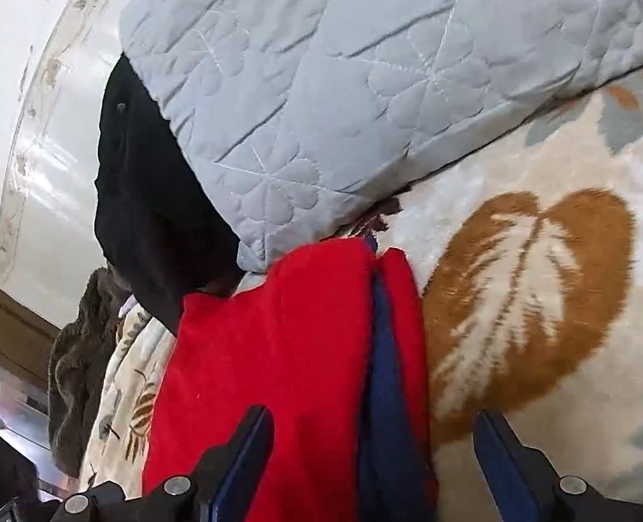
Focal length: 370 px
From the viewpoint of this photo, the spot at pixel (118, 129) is 55.3cm away.
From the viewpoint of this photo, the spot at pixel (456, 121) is 22.3cm away.
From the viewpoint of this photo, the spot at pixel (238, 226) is 30.9cm away.
